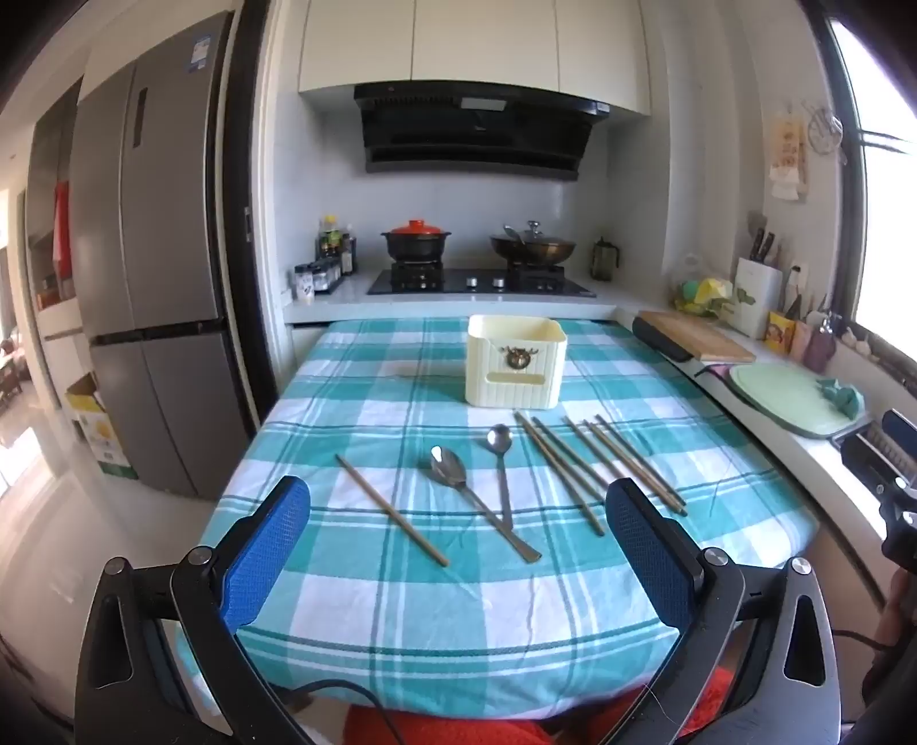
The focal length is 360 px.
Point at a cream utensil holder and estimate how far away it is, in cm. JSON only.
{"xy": [514, 368], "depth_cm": 56.1}
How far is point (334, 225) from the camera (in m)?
1.30
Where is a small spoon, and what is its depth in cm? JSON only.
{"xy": [447, 466], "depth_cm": 44.1}
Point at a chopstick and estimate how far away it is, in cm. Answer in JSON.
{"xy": [377, 497], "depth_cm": 40.5}
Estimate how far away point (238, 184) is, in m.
0.70
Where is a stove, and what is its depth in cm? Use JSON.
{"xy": [406, 278], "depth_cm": 117.8}
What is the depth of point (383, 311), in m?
0.98
